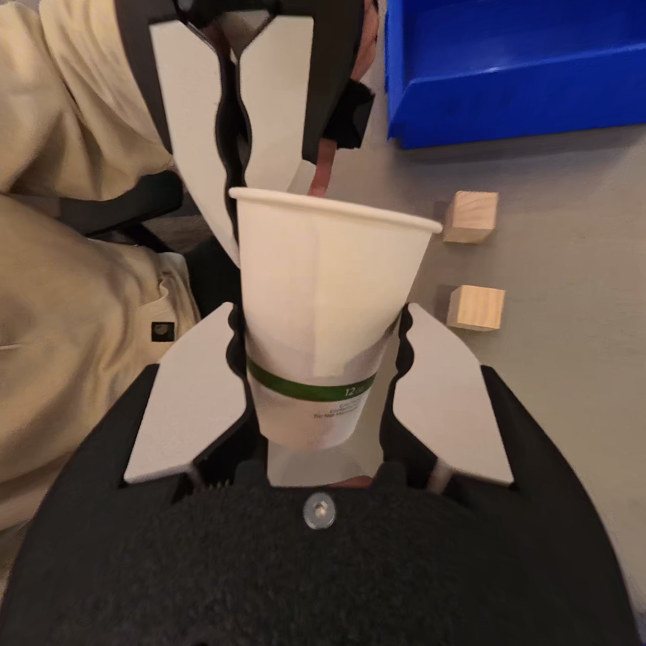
Question: What's the straight distance from the spot at column 47, row 450 over to the wooden cubes at column 475, row 307 (cm)? Answer in a sentence.
Answer: The estimated distance from the wooden cubes at column 475, row 307 to the spot at column 47, row 450 is 52.9 centimeters.

Question: Could you tell me how far apart the spot at column 508, row 443 and the bench at column 559, row 384 really are (cm)? Answer in a sentence.
Answer: The estimated distance from the bench at column 559, row 384 to the spot at column 508, row 443 is 29.9 centimeters.

Question: How much distance separates the camera from the bench at column 559, row 384 (cm)? Answer in a sentence.
Answer: The distance from the camera to the bench at column 559, row 384 is 28.3 centimeters.

Question: Measure how far the spot at column 544, row 346 and the spot at column 478, row 12 are from each other. [cm] Answer in a sentence.
Answer: The vector from the spot at column 544, row 346 to the spot at column 478, row 12 has a length of 41.2 centimeters.

Question: How far is the wooden cubes at column 475, row 307 from me, looking through this camera (cm)? Answer in a sentence.
Answer: In camera coordinates, the wooden cubes at column 475, row 307 has a depth of 26.9 centimeters.

Question: Which is closer to the camera if you compare the spot at column 478, row 12 and the spot at column 229, row 615? Answer in a sentence.
Answer: Comparing the spot at column 478, row 12 with the spot at column 229, row 615, the nearer to the camera is the spot at column 229, row 615.

Question: Please report the distance between the lens and the spot at column 349, row 170. [cm] Answer in a sentence.
Answer: The estimated depth of the spot at column 349, row 170 from the camera is 34.6 centimeters.

Question: camera to the spot at column 544, row 346 distance pls
[cm] Answer in a sentence.
Answer: The spot at column 544, row 346 appears at a camera distance of 28.9 centimeters.

